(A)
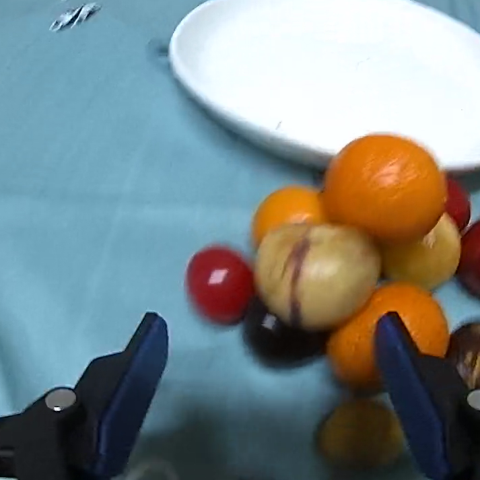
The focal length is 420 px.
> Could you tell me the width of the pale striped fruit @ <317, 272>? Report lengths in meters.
0.039
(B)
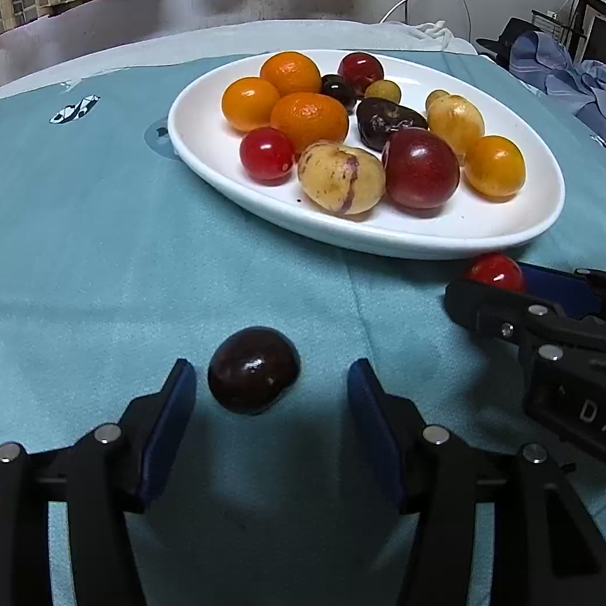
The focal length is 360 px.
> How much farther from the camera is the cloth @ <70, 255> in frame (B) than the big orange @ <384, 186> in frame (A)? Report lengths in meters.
0.028
